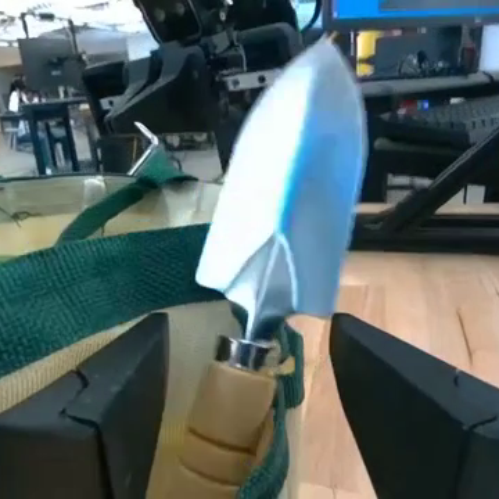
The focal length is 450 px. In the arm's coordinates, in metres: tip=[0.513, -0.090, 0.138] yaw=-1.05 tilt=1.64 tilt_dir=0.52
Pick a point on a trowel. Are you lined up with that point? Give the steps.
Trowel: pixel (287, 208)
Spot straight below the gripper: (252, 332)
Offset right in the picture ≈ 0.006 m
Offset up in the picture ≈ -0.005 m (as if seen from straight overhead; perspective puts the point's pixel above the landing spot)
Picture right, in the arm's axes = (cos(yaw), sin(yaw)) = (cos(-1.05), sin(-1.05)) = (0.498, -0.867)
Picture up, in the arm's axes = (-sin(yaw), cos(yaw)) = (0.867, 0.498)
Move = offset right × picture right + offset up × picture up = 0.006 × (0.498, -0.867) + (-0.005) × (0.867, 0.498) = (-0.001, -0.008) m
Target = tip + move = (0.513, -0.090) + (-0.001, -0.008) = (0.512, -0.098) m
Distance to move = √((-0.001)² + (-0.008)²) = 0.008 m
Lined up (within 0.02 m)? 0.008 < 0.02, so yes
